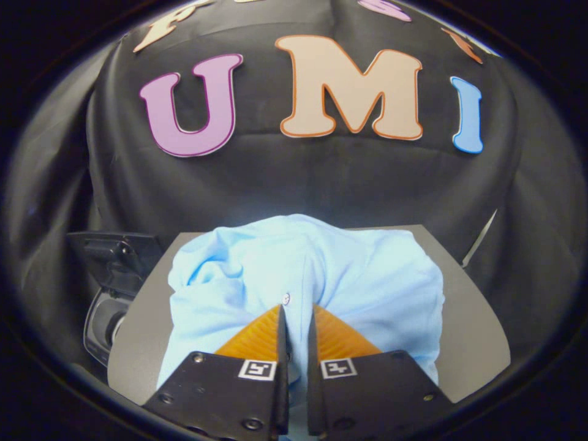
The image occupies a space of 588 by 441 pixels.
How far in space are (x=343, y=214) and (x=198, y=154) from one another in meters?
0.424

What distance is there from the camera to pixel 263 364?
6.0cm

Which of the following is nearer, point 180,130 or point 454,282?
point 454,282

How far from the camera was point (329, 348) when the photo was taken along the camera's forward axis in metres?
0.078

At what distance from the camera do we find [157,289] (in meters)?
0.178

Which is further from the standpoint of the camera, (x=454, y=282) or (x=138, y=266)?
(x=138, y=266)

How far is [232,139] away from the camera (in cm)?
41.5

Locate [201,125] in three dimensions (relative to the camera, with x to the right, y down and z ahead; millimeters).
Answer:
(-222, -262, 390)

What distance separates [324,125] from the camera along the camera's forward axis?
1.200 ft

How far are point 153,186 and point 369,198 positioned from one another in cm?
63.4

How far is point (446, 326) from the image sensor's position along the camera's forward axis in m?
0.122

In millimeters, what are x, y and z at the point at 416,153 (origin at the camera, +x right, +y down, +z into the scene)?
(301, -195, 404)

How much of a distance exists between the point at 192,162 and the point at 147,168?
17.2 cm

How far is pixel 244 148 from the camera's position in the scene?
430 millimetres

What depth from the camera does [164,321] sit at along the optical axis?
141 mm

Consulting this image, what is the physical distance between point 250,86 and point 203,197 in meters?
0.360

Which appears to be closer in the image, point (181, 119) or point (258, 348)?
point (258, 348)
